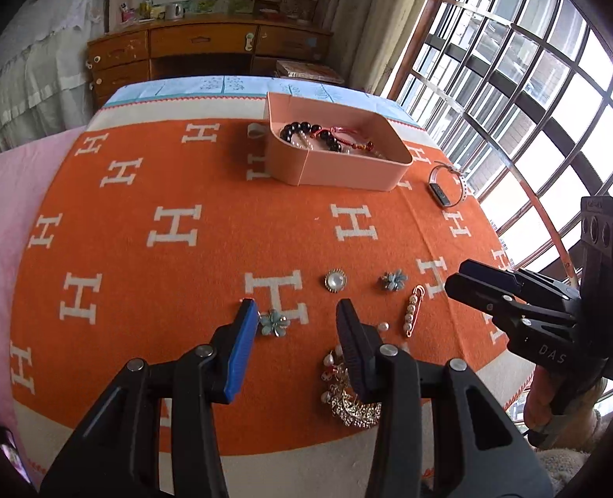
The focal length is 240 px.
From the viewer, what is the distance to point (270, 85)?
1.276ft

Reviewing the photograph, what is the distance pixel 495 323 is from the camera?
0.395 feet

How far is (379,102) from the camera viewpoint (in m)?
0.474

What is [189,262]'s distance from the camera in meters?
0.179

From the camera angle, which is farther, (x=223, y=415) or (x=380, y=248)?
(x=380, y=248)

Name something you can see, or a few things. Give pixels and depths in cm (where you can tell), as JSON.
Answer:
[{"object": "gold ornament", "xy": [349, 400], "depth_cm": 15.2}, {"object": "round pearl brooch", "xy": [335, 281], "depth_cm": 20.0}, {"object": "pink smartwatch", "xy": [447, 185], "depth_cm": 34.3}, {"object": "pink box", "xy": [343, 171], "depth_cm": 24.5}, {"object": "orange H-patterned blanket", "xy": [187, 267], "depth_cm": 17.6}, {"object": "barred window", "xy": [539, 91]}]

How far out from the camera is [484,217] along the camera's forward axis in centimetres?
33.3

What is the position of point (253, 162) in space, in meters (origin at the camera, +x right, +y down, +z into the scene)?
(-0.060, -0.097, 0.254)

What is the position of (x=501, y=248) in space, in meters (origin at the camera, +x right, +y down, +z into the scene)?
(0.329, 0.003, 0.306)

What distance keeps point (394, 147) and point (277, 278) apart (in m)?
0.237

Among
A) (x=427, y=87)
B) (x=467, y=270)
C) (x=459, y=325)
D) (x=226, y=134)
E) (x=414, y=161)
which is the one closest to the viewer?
(x=467, y=270)

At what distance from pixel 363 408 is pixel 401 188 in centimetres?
26.4

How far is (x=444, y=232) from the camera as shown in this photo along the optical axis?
0.276m

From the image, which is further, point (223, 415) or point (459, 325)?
point (459, 325)

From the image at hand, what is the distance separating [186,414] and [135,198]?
0.225 meters

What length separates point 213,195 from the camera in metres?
0.218

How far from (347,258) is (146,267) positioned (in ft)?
0.580

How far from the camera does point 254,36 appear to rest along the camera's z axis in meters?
0.737
